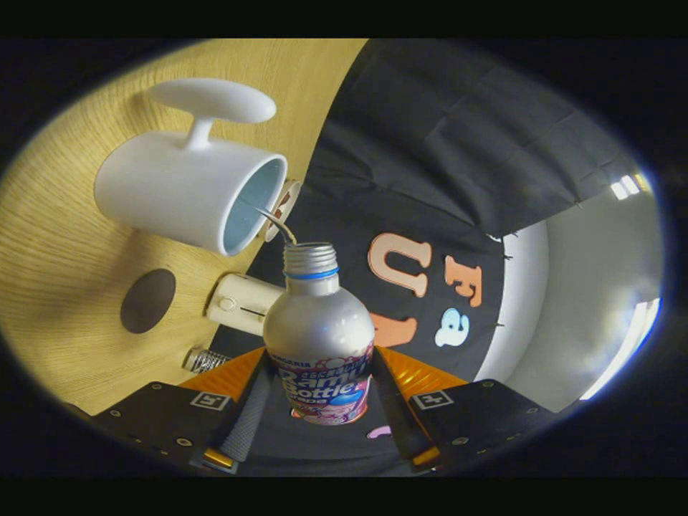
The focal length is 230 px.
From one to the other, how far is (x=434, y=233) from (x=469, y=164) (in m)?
0.404

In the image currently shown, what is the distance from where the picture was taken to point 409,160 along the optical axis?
0.731 metres

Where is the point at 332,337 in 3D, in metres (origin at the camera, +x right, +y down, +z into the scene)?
(-0.005, 0.044, 0.106)

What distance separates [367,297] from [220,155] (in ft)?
2.684

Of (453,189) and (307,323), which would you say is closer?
(307,323)

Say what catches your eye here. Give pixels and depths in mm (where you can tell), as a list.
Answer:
- wooden counter [59, 244]
- small silver cap [201, 360]
- cream cylinder [241, 303]: 449 mm

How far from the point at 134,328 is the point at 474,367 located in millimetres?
1279

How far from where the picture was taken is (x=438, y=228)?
977mm

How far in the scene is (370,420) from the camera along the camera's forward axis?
0.723 m

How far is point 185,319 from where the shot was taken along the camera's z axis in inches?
13.96

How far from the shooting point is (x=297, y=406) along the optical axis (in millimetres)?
125

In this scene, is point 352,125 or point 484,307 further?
point 484,307

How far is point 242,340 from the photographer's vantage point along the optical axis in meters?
0.690

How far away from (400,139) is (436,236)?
52.0cm

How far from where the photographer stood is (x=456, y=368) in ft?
2.916

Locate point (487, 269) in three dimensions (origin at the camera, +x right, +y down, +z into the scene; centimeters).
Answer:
(74.9, 5.6, 105.3)

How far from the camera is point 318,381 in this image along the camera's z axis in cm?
11.0

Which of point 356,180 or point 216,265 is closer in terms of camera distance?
point 216,265
